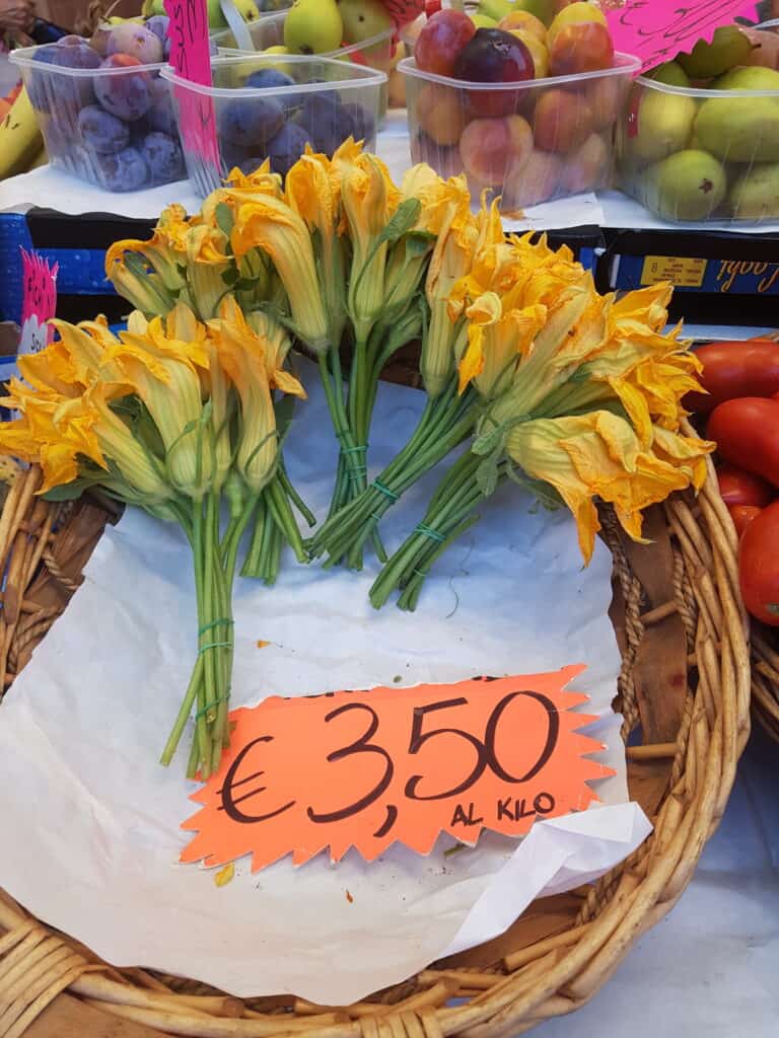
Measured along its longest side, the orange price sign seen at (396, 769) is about 9 in.
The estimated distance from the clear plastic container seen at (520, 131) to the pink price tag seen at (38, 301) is 15 in.
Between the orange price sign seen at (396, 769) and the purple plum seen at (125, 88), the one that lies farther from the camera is the purple plum.
